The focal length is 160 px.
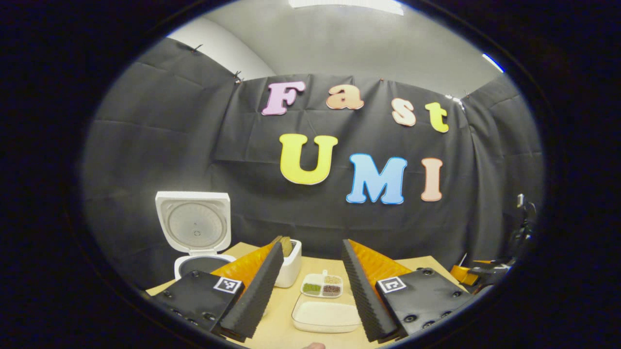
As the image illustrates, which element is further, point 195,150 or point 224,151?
point 224,151

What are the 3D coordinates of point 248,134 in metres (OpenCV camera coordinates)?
(-0.429, -0.321, 0.950)

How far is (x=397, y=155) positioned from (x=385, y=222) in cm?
46.2

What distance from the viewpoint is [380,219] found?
81.3cm

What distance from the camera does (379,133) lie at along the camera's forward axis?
84.9cm

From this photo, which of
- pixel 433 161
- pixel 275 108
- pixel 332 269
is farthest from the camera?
pixel 275 108

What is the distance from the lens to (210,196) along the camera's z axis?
1.280 feet

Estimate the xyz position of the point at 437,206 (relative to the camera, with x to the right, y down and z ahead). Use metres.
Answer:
(0.836, 0.230, 0.757)

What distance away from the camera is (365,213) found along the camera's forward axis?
2.726 ft

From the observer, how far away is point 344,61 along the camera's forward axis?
1.759 m

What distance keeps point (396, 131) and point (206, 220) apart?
1.090 metres

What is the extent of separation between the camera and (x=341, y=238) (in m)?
0.855

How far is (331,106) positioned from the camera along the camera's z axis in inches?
35.56

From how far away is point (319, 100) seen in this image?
0.917 metres

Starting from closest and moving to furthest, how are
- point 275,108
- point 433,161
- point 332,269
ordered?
point 332,269 < point 433,161 < point 275,108

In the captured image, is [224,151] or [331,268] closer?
[331,268]

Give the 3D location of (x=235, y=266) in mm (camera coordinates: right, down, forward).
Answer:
(-61, 82, 92)

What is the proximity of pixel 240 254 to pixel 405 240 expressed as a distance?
1022mm

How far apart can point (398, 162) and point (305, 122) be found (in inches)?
24.92

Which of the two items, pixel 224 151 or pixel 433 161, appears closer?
pixel 433 161

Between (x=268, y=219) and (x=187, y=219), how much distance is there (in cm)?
58.7

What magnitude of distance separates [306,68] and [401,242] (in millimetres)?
2952

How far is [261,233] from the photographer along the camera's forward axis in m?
0.918
